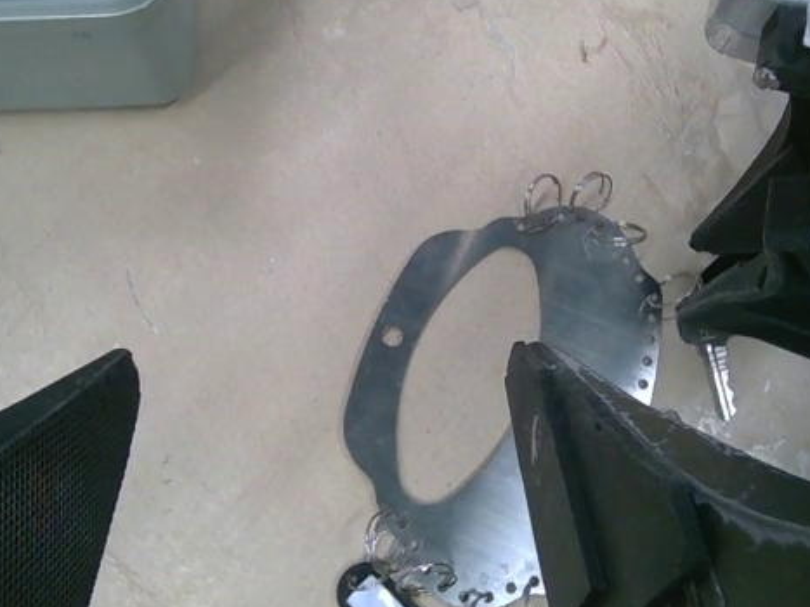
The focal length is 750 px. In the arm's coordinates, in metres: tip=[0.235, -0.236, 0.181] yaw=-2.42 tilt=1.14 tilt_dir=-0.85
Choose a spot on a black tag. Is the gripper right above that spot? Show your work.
Black tag: pixel (375, 606)
Going straight down, the gripper lands at: (346, 410)
Offset right in the image ≈ 0.011 m
Offset up in the image ≈ -0.075 m
Image right, in the arm's axes = (cos(yaw), sin(yaw)) = (cos(-2.42), sin(-2.42)) = (-0.751, -0.661)
Image up, in the arm's axes = (-sin(yaw), cos(yaw)) = (0.661, -0.751)
Move = offset right × image right + offset up × image up = 0.011 × (-0.751, -0.661) + (-0.075) × (0.661, -0.751) = (-0.058, 0.049) m
Target = tip + move = (0.235, -0.236) + (-0.058, 0.049) = (0.177, -0.187) m
Distance to move = √((-0.058)² + 0.049²) = 0.076 m
Lined up (within 0.02 m)? 0.076 ≥ 0.02, so no
